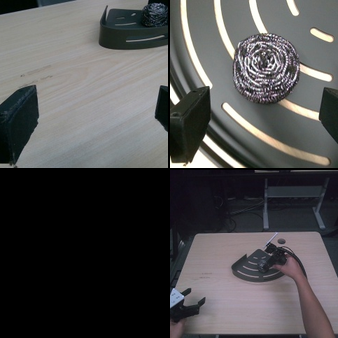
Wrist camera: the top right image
Tell me if the steel wool scrubber located at x=266, y=68 would slide into a 20 mm opening without touching the sides. (Y/N) N
From this vantage point, how far off is the dark quarter-round tray located at x=327, y=14? Approximately 157 mm.
Give me the depth of the steel wool scrubber located at x=266, y=68. About 119 mm.
